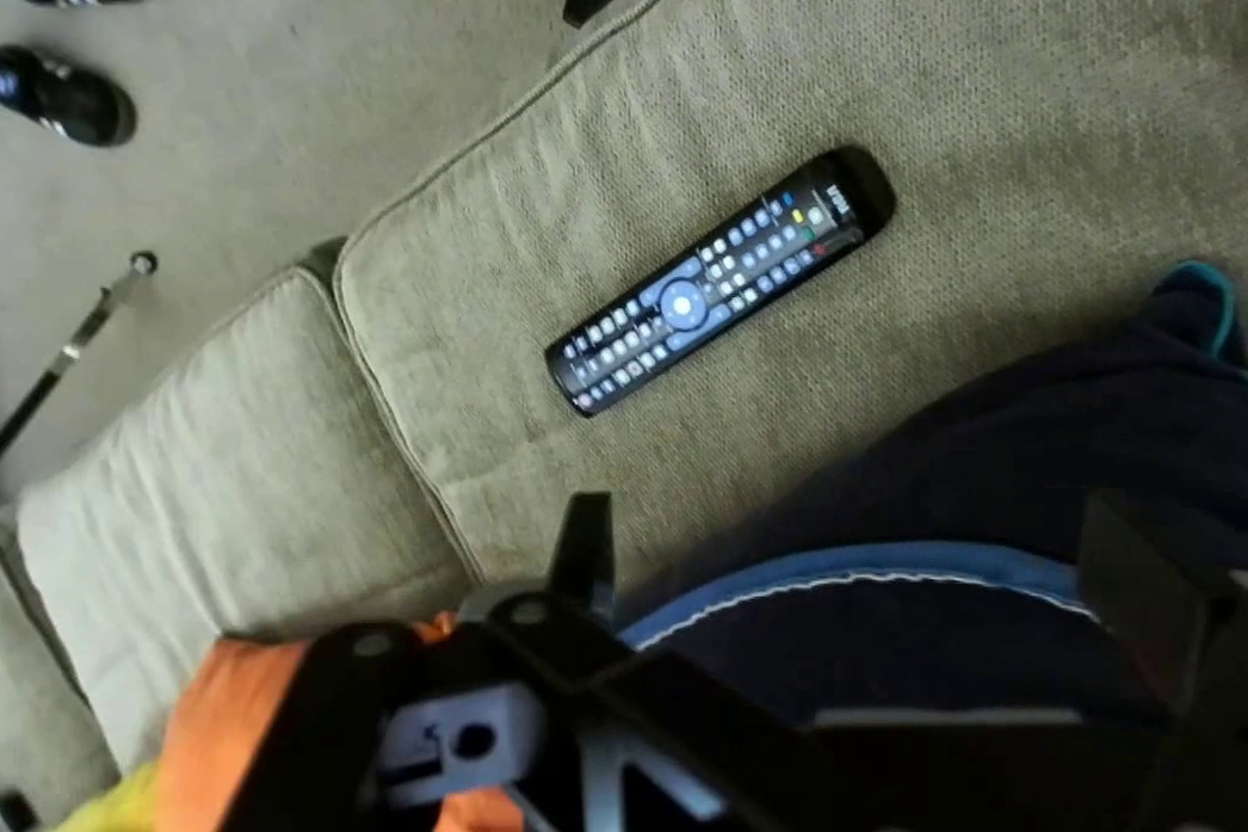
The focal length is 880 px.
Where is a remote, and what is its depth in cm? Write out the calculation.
Position in the image: (721, 283)
Edges: (556, 384), (881, 173)
Size in the image = sqrt((881 - 556)**2 + (384 - 173)**2) = 387 px
Actual size ~ 20.9 cm
Depth = focal length * actual size / size in the image = 880 * 20.9 / 387 = 47.5 cm
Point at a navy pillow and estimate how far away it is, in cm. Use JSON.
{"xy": [872, 641], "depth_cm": 29.9}
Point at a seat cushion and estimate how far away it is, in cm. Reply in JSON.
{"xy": [1051, 152], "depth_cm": 37.9}
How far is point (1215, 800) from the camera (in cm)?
7.4
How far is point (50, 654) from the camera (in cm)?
82.5
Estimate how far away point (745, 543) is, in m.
0.387
